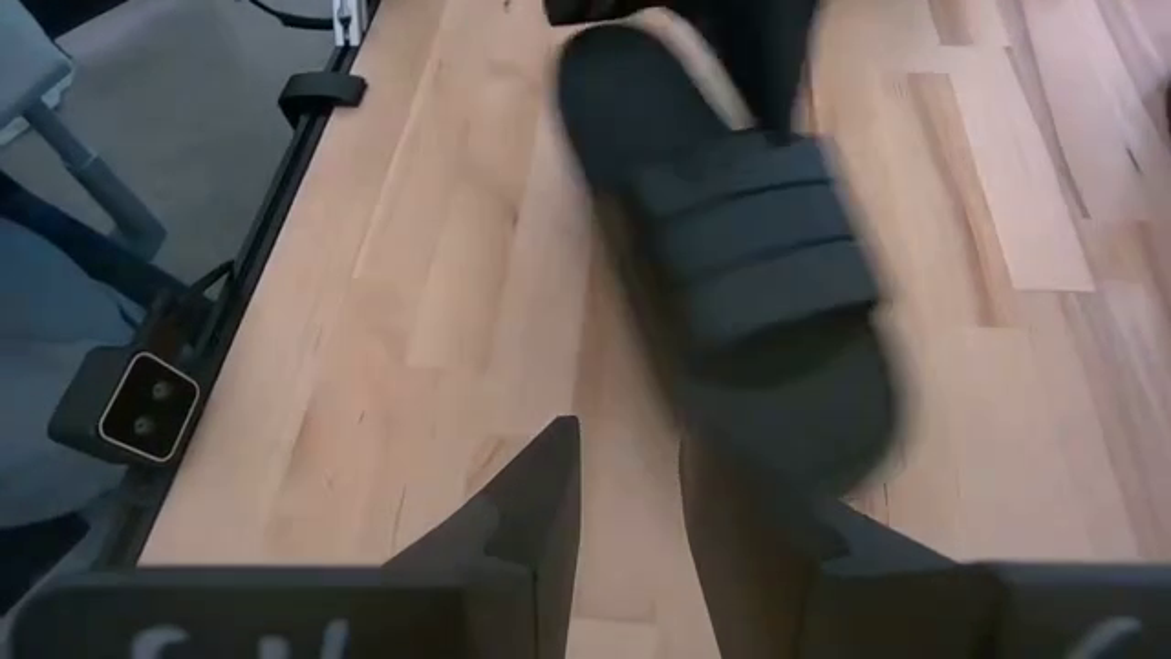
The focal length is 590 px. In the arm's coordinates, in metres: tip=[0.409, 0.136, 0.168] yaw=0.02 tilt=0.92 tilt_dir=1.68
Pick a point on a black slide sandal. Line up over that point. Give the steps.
Black slide sandal: pixel (754, 291)
Going straight down, the gripper lands at: (648, 586)
Offset right in the picture ≈ 0.042 m
Offset up in the picture ≈ 0.077 m
Picture right, in the arm's axes = (cos(yaw), sin(yaw)) = (cos(0.02), sin(0.02)) = (1.000, 0.020)
Picture up, in the arm's axes = (-sin(yaw), cos(yaw)) = (-0.020, 1.000)
Move = offset right * picture right + offset up * picture up = 0.042 * (1.000, 0.020) + 0.077 * (-0.020, 1.000) = (0.040, 0.078) m
New position = tip + move = (0.409, 0.136) + (0.040, 0.078) = (0.449, 0.214) m
Distance to move = sqrt(0.040^2 + 0.078^2) = 0.088 m
Already lined up (within 0.02 m)? 0.088 >= 0.02, so no
